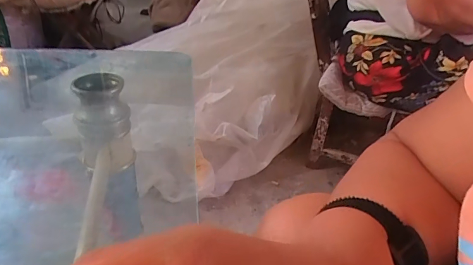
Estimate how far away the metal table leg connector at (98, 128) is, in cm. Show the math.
Edges: (104, 73), (112, 171)
Actual span ≈ 14.7 cm
Span in the image = √((112 - 104)² + (171 - 73)²) = 98 px
Focal length ≈ 360 px
Distance from the camera = focal length · actual span / span in the image = 360 · 14.7 / 98 = 54.0 cm
